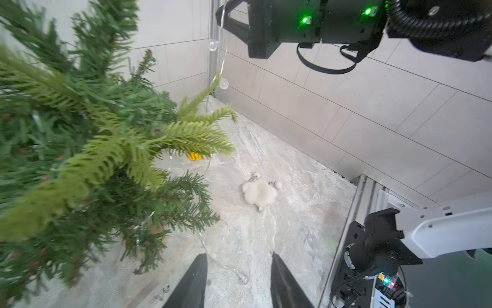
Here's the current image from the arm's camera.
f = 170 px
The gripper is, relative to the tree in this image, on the right.
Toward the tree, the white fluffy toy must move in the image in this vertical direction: up.
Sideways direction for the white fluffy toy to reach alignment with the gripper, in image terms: left.
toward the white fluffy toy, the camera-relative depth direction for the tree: farther
